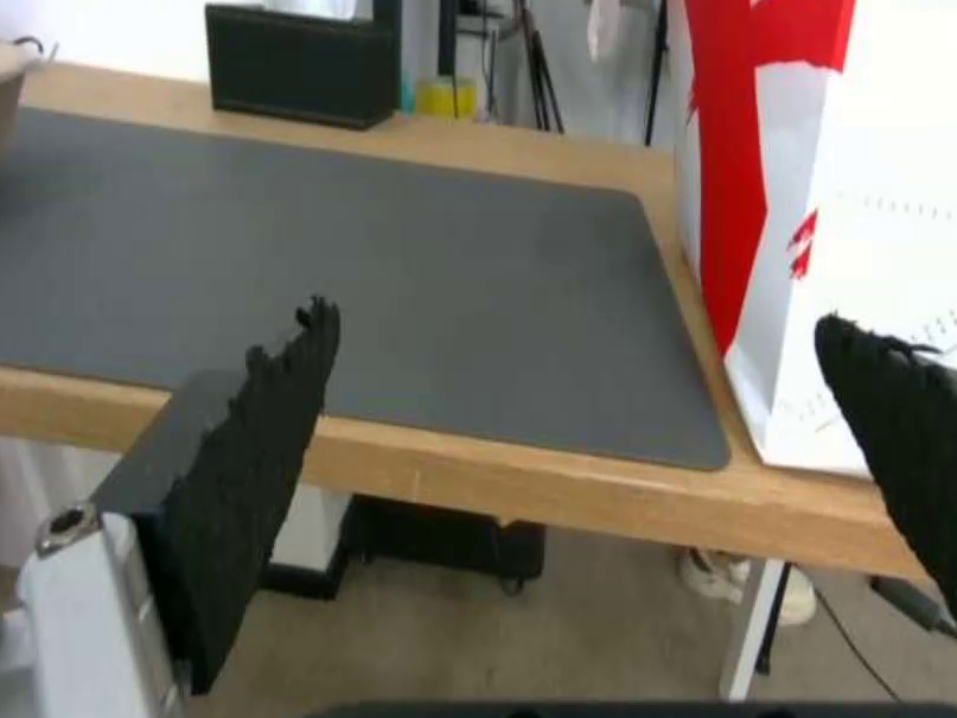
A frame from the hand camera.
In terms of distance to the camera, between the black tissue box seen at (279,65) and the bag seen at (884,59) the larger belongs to the black tissue box.
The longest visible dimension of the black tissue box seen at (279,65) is 23.5 centimeters.
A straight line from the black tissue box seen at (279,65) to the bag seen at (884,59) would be 68.4 centimeters long.
